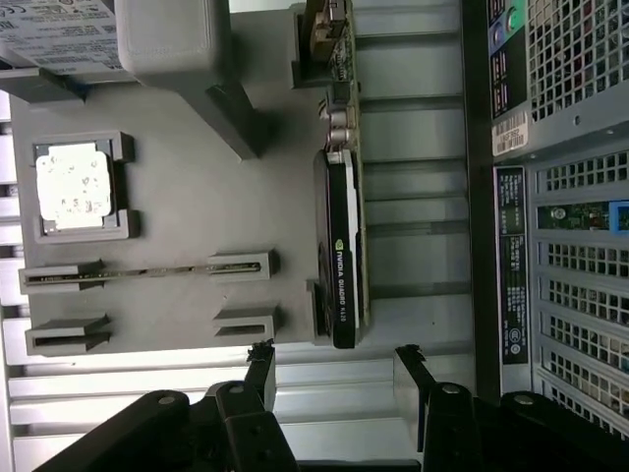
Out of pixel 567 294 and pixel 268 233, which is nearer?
pixel 567 294

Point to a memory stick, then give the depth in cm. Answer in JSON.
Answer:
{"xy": [147, 267], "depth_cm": 24.6}

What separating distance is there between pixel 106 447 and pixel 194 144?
197mm

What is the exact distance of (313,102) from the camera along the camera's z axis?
24.0cm

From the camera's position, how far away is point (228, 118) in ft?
0.507

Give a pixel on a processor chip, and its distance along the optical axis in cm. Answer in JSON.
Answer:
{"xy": [74, 187], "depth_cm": 22.9}

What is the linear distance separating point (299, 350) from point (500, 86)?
0.658 ft

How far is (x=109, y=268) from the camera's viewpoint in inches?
9.64

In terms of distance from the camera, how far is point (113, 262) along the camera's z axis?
0.803 ft

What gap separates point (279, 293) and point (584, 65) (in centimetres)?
19.0

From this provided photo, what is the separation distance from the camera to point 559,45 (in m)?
0.166

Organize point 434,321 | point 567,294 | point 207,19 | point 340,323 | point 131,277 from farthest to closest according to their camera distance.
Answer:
point 434,321
point 131,277
point 567,294
point 340,323
point 207,19

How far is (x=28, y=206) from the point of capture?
9.50 inches

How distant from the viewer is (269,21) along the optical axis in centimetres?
23.9

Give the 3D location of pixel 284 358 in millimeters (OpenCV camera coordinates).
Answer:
(-19, 78, 255)

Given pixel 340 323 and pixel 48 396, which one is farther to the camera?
pixel 48 396

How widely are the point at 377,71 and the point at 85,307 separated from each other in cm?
24.0

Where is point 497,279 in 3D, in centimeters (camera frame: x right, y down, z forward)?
(11.2, 2.4, 23.3)

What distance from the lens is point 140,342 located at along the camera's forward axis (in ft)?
0.807

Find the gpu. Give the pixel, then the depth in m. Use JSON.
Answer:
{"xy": [340, 247], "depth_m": 0.169}
